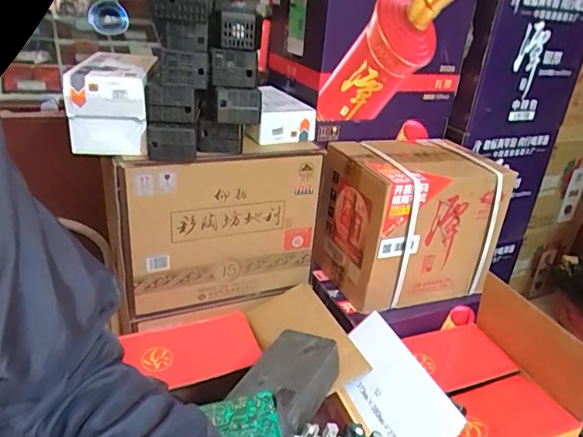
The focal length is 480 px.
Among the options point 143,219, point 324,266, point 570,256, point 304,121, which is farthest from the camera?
point 570,256

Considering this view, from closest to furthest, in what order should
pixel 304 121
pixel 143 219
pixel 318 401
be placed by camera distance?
pixel 318 401 < pixel 143 219 < pixel 304 121

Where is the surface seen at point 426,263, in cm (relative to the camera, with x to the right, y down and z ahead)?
(26.8, 8.9, 94.9)

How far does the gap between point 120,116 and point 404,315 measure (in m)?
0.657

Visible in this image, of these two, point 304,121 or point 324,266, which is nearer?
point 304,121

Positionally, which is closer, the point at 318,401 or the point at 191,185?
the point at 318,401

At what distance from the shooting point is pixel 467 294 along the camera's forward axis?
1.022 metres

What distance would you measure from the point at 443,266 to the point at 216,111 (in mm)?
545

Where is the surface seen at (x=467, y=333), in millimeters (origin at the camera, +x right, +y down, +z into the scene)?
(372, 243, 999)

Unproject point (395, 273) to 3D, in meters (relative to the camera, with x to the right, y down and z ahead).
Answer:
(0.204, 0.108, 0.931)

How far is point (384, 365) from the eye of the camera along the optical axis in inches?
31.95

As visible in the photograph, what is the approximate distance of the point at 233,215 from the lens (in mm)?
894

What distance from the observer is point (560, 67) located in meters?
1.068

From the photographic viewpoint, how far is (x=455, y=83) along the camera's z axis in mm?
996

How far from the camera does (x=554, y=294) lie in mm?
1516

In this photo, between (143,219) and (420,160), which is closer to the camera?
(143,219)

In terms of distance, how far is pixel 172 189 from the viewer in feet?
2.696

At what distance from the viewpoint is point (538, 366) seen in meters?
0.873

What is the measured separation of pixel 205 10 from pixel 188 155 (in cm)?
22.4

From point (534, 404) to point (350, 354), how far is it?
0.344m

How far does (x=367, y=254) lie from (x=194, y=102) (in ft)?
1.339

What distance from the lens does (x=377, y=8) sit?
87.9 cm

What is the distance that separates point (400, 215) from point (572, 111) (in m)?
0.746
